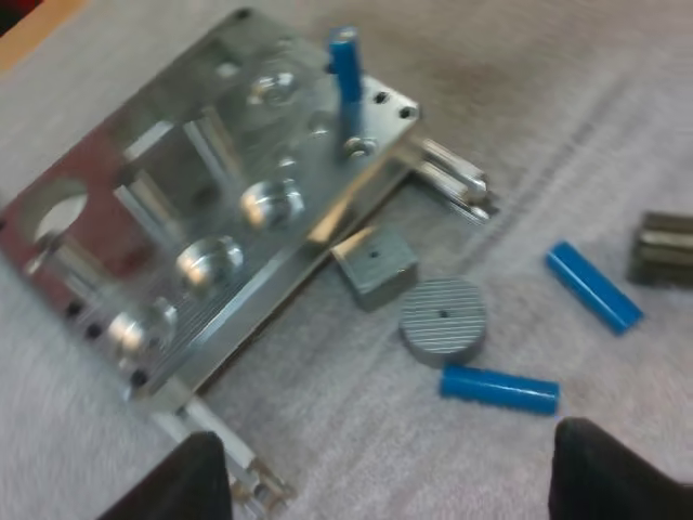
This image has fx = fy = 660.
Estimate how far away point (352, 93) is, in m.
0.42
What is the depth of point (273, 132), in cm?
43.0
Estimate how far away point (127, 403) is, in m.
0.42
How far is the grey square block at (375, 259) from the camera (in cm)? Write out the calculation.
True size ~ 4.7 cm
Opposite edges: (360, 231), (396, 296)
Size in pixels = sqrt((396 - 360)**2 + (296 - 231)**2) = 74 px
Depth = focal length * true size / size in pixels = 660 * 4.7 / 74 = 41.9 cm
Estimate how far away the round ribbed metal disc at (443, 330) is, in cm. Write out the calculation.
True size ~ 5.0 cm
Opposite edges: (443, 278), (443, 364)
Size in pixels = 364 - 278 = 86 px
Depth = focal length * true size / size in pixels = 660 * 5.0 / 86 = 38.4 cm
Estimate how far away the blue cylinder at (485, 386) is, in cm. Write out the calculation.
True size ~ 6.4 cm
Opposite edges: (441, 379), (558, 399)
Size in pixels = sqrt((558 - 441)**2 + (399 - 379)**2) = 119 px
Depth = focal length * true size / size in pixels = 660 * 6.4 / 119 = 35.5 cm
